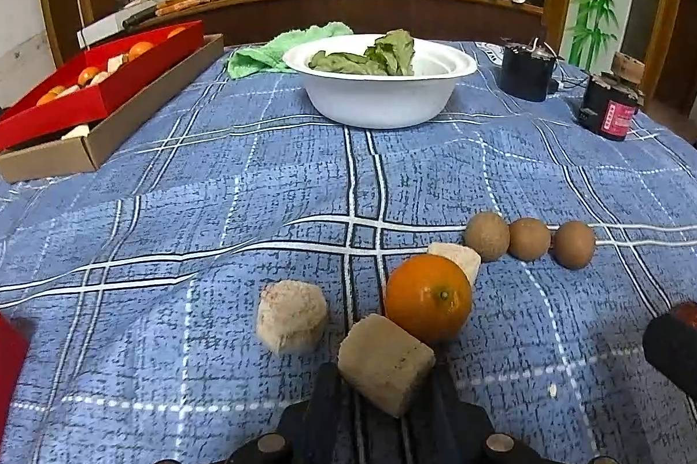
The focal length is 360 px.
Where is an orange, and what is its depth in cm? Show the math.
Location: (428, 296)
Edges: (393, 271), (465, 321)
Apparent size = √((465 − 393)² + (321 − 271)²) = 88 px
Actual size ≈ 3.2 cm
Depth = focal length × actual size / apparent size = 360 × 3.2 / 88 = 13.1 cm
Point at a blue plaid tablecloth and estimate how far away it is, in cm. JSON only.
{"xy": [200, 222], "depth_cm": 18.1}
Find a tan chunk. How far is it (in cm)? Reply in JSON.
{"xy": [384, 371], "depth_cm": 11.0}
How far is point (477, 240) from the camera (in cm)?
15.9
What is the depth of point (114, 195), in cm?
20.4
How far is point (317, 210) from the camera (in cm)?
18.1
